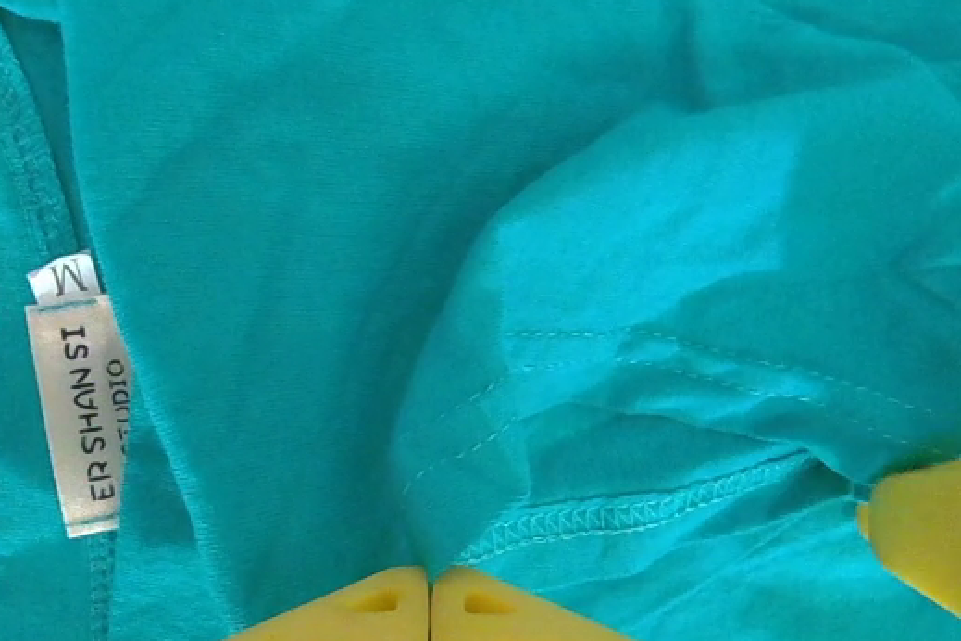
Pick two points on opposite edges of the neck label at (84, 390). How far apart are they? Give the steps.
True size ≈ 4.6 cm
Edges: (62, 257), (109, 531)
Apparent size = √((109 − 62)² + (531 − 257)²) = 278 px
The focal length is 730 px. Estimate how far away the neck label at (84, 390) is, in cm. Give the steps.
Depth = focal length × true size ÷ apparent size = 730 × 4.6 ÷ 278 = 12.1 cm
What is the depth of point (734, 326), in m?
0.13
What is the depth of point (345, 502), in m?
0.12
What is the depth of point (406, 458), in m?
0.11
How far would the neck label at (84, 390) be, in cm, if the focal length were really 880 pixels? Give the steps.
Depth = focal length × true size ÷ apparent size = 880 × 4.6 ÷ 278 = 14.6 cm
